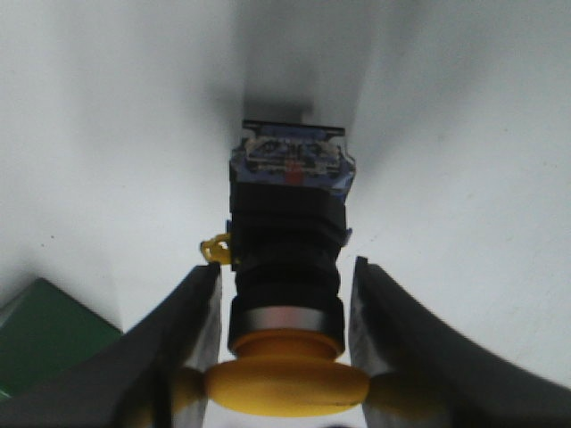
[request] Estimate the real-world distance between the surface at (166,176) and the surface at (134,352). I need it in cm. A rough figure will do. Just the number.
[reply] 10
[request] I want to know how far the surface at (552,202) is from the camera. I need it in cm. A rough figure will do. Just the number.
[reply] 16
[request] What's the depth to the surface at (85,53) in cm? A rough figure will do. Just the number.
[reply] 15
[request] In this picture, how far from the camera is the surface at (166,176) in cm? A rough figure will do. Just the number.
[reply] 17
